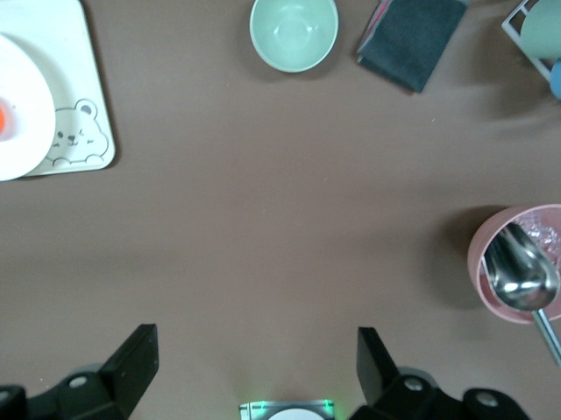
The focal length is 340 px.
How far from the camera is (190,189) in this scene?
573mm

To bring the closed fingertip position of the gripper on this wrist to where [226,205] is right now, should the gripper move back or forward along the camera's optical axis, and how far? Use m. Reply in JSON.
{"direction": "forward", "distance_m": 0.416}

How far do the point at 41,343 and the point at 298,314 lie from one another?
501mm

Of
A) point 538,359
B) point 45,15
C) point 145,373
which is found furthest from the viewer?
point 538,359

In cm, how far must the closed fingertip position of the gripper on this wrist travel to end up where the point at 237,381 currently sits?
58.6

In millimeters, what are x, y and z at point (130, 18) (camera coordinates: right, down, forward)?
(-229, -290, 505)

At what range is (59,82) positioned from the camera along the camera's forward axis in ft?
1.729

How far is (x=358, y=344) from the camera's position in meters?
0.142

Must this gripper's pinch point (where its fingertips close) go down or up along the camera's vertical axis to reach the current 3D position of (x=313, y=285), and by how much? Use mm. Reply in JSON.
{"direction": "down", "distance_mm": 76}

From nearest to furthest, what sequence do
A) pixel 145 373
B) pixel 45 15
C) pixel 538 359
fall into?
1. pixel 145 373
2. pixel 45 15
3. pixel 538 359

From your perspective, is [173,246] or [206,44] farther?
[173,246]

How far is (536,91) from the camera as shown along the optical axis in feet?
1.744

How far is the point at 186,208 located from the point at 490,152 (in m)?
0.518

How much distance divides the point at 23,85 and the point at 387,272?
0.677 metres

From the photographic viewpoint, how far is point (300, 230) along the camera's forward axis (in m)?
0.592

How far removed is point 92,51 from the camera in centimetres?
51.6

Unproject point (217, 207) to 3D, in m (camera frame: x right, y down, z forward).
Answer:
(-0.111, -0.006, 0.581)

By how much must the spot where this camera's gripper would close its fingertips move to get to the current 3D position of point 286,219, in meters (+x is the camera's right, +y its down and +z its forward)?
(0.017, -0.046, 0.422)

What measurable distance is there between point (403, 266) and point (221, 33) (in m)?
0.492

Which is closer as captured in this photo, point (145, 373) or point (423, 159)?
point (145, 373)

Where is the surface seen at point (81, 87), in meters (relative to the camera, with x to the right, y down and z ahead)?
(-0.316, -0.196, 0.528)

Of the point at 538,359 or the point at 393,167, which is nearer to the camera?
the point at 393,167

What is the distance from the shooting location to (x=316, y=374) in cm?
66.8

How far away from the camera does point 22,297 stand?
62.5cm

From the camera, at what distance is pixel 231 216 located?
1.920 ft

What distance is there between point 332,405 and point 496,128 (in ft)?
1.982

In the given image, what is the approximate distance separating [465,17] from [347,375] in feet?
2.154
